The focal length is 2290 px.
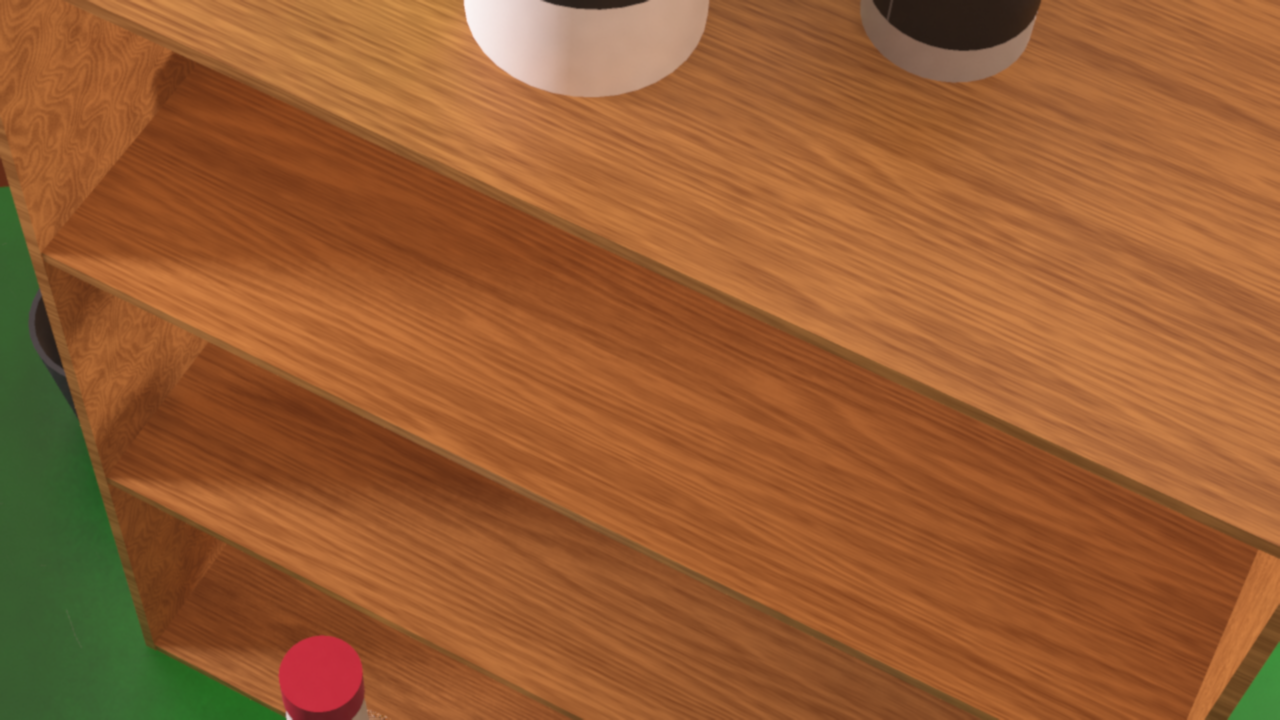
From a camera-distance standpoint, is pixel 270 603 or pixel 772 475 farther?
pixel 270 603

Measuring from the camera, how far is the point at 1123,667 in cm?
79.1

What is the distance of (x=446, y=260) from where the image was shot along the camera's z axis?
0.868 m

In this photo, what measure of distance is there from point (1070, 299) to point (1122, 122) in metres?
0.070

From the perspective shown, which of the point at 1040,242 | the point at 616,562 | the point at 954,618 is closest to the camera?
the point at 1040,242

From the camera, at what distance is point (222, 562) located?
1.174 m

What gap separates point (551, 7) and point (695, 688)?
388 millimetres

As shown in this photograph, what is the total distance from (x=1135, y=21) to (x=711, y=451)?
21.9 cm

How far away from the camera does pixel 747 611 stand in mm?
985

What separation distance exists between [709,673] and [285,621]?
0.925 ft

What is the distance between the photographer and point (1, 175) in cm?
182.0

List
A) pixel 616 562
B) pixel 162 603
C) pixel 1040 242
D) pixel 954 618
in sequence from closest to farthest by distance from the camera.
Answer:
pixel 1040 242
pixel 954 618
pixel 616 562
pixel 162 603

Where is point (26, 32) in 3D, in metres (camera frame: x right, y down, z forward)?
(-0.209, -0.112, 0.782)

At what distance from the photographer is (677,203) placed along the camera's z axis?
0.676m

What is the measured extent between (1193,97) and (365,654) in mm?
587

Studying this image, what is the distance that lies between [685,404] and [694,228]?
0.177 meters

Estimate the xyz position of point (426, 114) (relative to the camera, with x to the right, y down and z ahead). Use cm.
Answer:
(-6.4, -7.4, 68.9)

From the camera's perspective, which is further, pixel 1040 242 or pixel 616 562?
pixel 616 562

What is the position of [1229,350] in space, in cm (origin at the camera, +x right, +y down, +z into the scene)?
(16.9, -0.3, 65.8)

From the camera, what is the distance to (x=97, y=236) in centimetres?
86.5

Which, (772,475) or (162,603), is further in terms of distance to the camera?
(162,603)

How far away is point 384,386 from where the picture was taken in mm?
836

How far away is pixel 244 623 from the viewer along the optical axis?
1.157 meters
